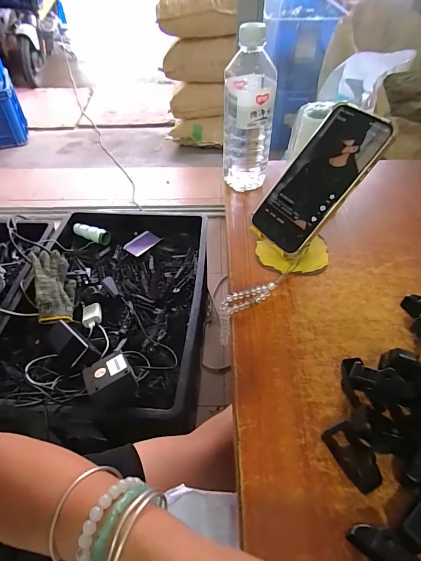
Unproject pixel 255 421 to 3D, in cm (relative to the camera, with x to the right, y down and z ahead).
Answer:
(4.0, 12.3, 30.5)

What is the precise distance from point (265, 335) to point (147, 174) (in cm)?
159.2

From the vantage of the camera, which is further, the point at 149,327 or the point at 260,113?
the point at 149,327

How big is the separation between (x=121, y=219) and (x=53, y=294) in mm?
321

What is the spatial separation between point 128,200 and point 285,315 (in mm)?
1384

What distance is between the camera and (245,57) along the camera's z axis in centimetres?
44.5

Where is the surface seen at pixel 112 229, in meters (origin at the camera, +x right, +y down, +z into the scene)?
(-0.287, -0.151, 1.024)

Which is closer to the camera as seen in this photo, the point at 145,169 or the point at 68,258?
the point at 68,258

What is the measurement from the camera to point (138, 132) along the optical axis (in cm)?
218.2

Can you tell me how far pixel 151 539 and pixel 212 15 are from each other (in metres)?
1.898

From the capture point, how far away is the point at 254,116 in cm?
47.2

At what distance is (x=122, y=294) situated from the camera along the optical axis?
2.856ft

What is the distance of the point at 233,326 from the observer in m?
0.375

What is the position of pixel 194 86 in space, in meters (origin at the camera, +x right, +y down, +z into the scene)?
(-0.086, -1.016, 1.829)

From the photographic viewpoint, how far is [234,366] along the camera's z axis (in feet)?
1.124

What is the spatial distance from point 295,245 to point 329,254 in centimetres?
8.6

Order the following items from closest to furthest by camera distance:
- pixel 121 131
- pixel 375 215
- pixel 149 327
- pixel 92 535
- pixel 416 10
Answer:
pixel 92 535 → pixel 375 215 → pixel 149 327 → pixel 416 10 → pixel 121 131

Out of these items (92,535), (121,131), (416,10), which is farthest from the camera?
(121,131)

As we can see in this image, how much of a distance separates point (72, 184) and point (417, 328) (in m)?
1.678

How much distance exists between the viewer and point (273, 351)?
1.161 feet

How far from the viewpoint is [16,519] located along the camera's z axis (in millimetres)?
230

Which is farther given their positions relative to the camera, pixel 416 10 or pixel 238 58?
pixel 416 10

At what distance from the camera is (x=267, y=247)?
45.7 centimetres
